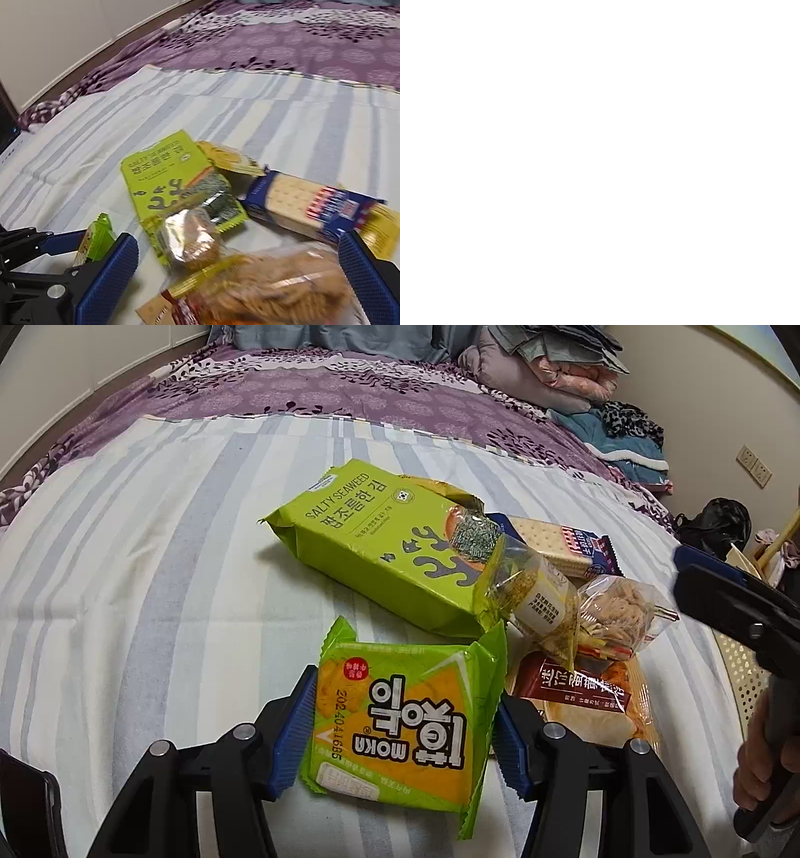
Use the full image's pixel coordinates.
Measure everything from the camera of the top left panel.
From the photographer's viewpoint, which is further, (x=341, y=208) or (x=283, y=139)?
(x=283, y=139)

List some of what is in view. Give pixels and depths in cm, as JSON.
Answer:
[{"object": "purple flowered duvet", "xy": [327, 46], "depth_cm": 66.1}, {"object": "stick bag", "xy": [283, 291], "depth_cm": 13.9}]

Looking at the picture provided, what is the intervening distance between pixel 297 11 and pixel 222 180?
1074 mm

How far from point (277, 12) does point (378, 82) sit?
2.311ft

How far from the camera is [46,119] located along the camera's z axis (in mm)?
651

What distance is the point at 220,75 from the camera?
2.068 ft

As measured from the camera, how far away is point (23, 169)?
0.44 metres

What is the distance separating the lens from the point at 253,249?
21.4 centimetres

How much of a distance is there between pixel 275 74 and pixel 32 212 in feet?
1.86

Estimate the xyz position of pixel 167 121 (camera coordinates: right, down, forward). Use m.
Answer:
(-0.052, -0.066, 0.426)

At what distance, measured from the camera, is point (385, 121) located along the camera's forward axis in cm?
29.6

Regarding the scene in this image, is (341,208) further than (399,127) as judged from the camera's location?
No

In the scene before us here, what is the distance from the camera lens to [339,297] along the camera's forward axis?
12.6 cm

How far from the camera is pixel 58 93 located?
2.482ft

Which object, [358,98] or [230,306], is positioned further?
[358,98]

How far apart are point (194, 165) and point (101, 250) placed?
0.395 feet

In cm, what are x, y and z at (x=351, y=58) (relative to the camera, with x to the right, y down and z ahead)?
(38.9, -27.6, 58.6)

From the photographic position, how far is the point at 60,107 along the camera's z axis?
0.68 meters
